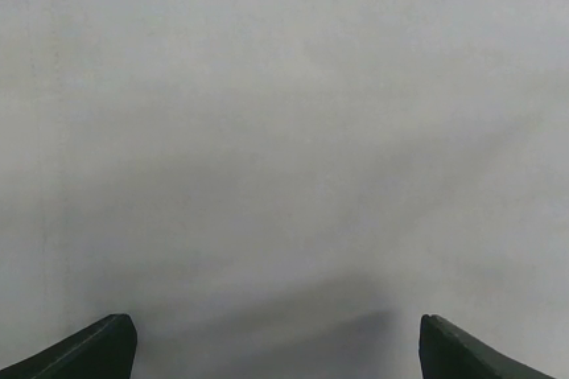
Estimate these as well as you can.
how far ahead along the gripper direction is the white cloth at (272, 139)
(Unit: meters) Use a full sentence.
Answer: To be level with the white cloth at (272, 139), the gripper must still advance 0.046 meters.
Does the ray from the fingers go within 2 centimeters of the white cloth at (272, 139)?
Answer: No.
